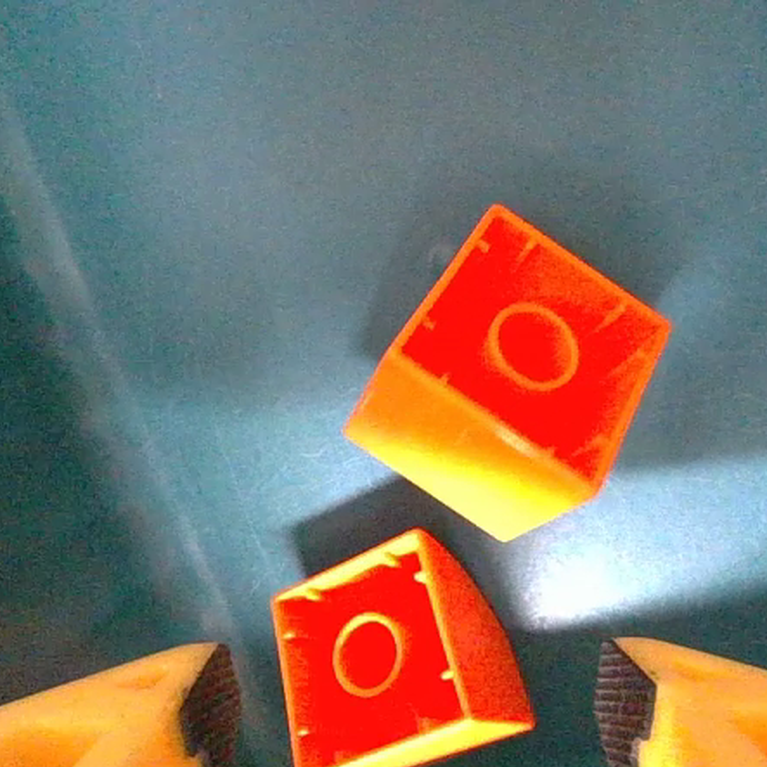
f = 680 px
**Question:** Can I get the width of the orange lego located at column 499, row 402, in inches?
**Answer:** 1.3 inches.

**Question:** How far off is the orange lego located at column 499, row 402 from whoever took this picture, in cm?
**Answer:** 9.2 centimetres.

